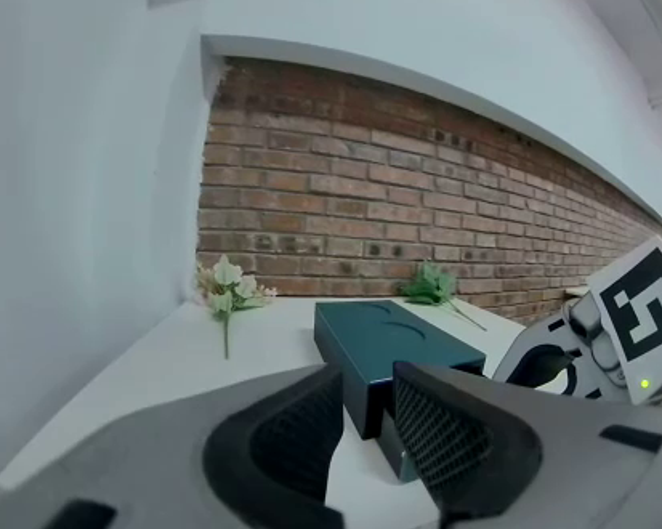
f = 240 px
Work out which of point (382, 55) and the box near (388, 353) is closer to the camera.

The box near (388, 353)

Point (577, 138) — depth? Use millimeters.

672 mm

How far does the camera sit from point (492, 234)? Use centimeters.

79.7 cm

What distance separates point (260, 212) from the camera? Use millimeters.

649 mm

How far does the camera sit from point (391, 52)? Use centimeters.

49.7 cm

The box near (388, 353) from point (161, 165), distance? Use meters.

0.538 m

